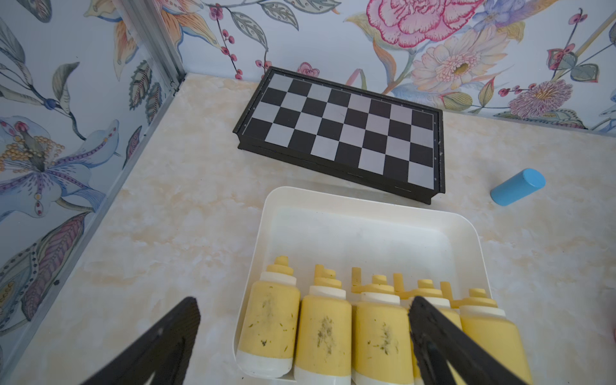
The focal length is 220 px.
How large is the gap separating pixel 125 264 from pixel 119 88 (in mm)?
271

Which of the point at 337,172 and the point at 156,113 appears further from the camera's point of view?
the point at 156,113

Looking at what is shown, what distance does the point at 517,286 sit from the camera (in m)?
0.281

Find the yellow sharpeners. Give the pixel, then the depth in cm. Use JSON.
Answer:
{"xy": [269, 319], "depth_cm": 17.3}

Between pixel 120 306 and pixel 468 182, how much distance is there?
0.507 m

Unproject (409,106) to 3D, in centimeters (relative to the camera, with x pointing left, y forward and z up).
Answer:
(-18.0, 37.1, 13.0)

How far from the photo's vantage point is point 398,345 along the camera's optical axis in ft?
0.558

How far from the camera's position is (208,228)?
294mm

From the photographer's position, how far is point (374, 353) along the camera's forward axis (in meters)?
0.170

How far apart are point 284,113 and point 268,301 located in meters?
0.260

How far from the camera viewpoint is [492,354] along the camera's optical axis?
17.5cm

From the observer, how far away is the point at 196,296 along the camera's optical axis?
25.5 centimetres

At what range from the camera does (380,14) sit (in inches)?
13.12

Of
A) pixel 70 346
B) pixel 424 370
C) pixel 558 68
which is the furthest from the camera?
pixel 558 68

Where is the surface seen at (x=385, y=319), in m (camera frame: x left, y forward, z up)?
(-0.066, 0.177, -0.101)

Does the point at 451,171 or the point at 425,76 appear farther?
the point at 425,76

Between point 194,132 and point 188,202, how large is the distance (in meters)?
0.125

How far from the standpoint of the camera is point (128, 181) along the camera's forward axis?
0.318 m
